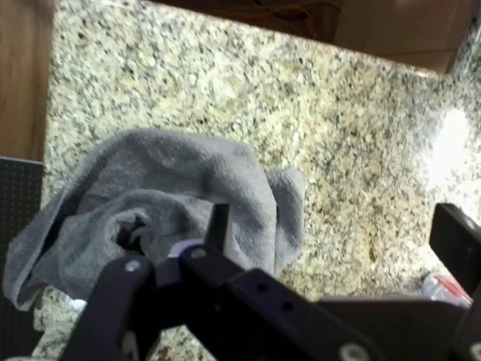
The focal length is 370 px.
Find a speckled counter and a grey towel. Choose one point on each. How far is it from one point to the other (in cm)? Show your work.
Speckled counter: at (344, 131), depth: about 55.3 cm
Grey towel: at (192, 162), depth: about 48.4 cm
Gap in the image plane: about 21.9 cm
Depth gap = 55.3 - 48.4 = 6.9 cm
Total distance = sqrt(gap in the image plane^2 + depth gap^2) = sqrt(21.9^2 + 6.9^2) = 23.0 cm
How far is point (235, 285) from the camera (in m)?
0.093
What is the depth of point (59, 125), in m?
0.486
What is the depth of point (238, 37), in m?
0.493
